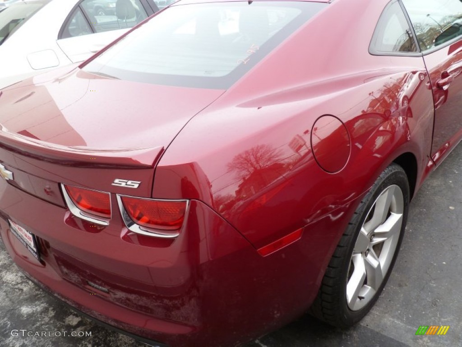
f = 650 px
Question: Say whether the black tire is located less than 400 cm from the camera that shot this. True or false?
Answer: true

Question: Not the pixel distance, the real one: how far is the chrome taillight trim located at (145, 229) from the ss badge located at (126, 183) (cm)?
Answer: roughly 17 cm

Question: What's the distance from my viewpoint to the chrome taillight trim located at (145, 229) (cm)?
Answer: It's 225 cm away.

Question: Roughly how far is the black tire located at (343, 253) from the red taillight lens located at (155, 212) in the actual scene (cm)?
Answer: Just about 82 cm.

